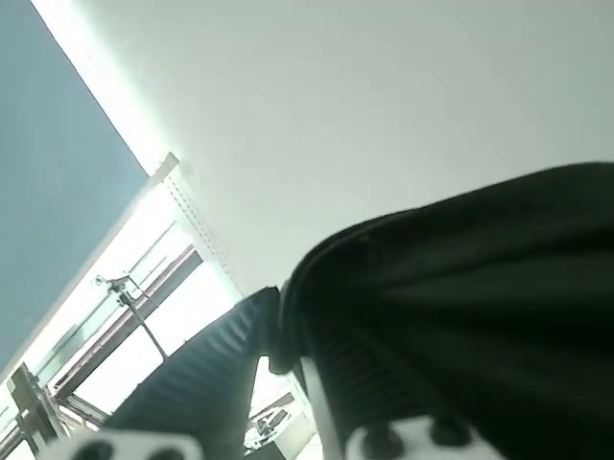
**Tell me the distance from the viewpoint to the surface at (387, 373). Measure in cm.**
10

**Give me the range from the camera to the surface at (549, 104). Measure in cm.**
48

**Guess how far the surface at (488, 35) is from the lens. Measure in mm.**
491

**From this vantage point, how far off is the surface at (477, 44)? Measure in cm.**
50

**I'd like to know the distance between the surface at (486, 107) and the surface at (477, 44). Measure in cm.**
7

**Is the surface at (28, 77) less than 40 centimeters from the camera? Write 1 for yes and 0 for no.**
0

